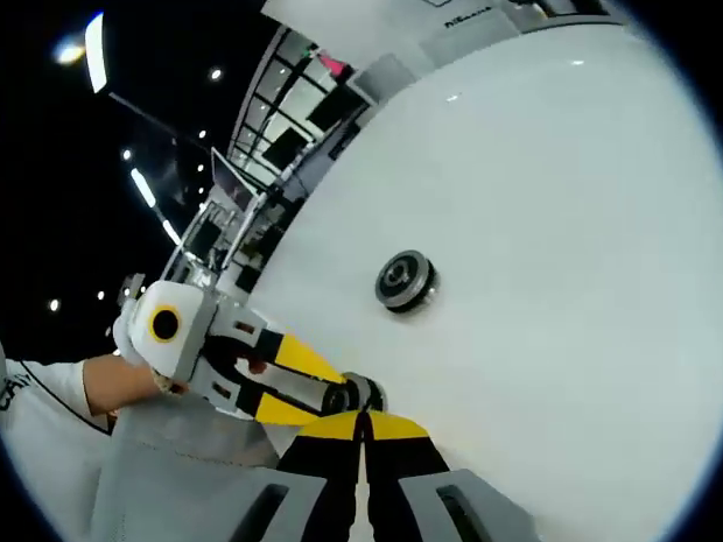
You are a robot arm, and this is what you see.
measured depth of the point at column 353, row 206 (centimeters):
35.7
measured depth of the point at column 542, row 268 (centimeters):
10.4
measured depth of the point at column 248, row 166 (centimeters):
461.5
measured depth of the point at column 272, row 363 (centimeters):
14.6
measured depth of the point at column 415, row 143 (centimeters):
33.2
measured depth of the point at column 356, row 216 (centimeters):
32.6
